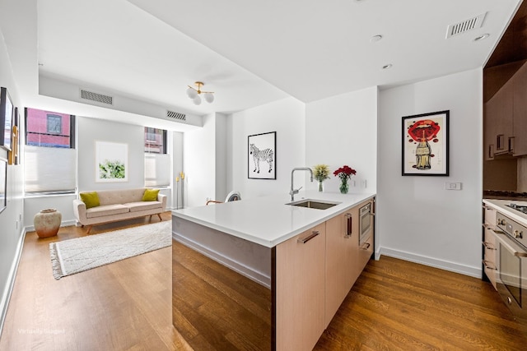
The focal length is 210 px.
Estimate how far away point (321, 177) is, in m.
3.09
